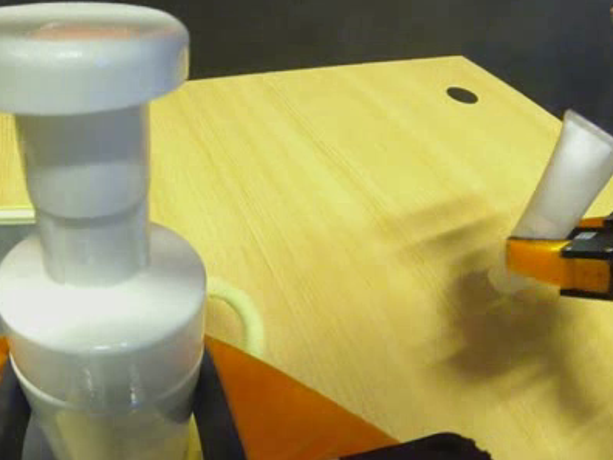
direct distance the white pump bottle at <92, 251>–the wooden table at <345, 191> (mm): 509
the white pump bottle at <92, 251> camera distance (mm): 83
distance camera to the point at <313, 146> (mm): 643
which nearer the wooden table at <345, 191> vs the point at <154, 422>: point at <154, 422>
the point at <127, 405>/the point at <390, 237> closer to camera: point at <127, 405>
